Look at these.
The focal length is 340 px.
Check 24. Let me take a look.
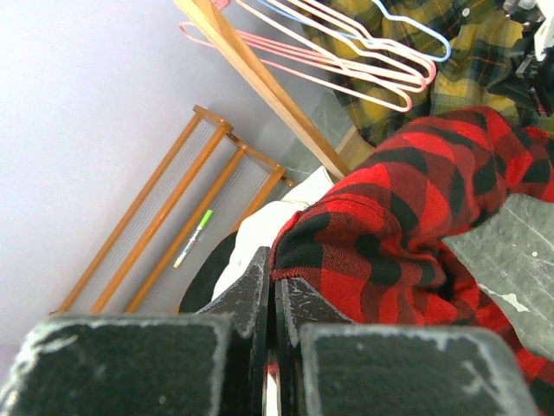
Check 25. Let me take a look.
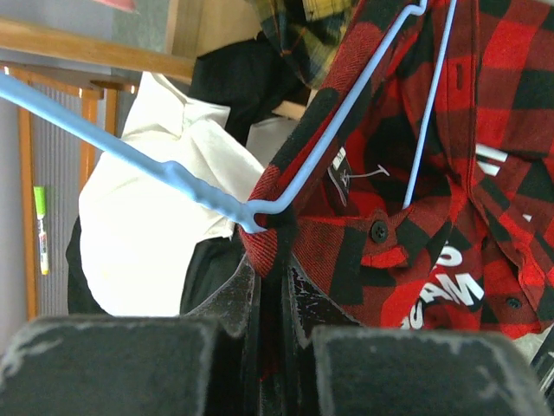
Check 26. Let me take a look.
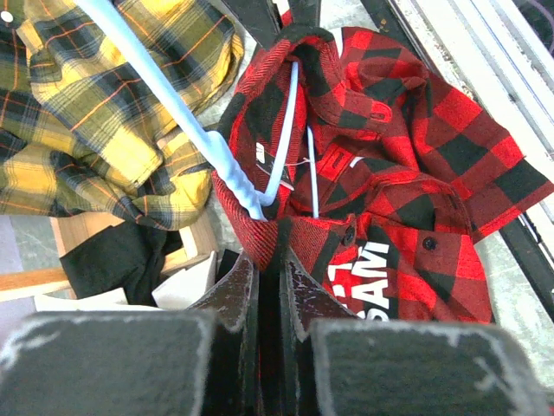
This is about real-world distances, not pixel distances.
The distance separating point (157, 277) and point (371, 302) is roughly 26 cm.
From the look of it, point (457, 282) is 31 cm from the camera.
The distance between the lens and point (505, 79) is 34 cm.
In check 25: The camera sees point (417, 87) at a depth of 27 cm.
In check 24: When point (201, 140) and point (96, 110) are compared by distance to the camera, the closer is point (96, 110).
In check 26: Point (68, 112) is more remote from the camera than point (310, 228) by 22 cm.
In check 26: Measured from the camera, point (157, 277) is 43 cm away.
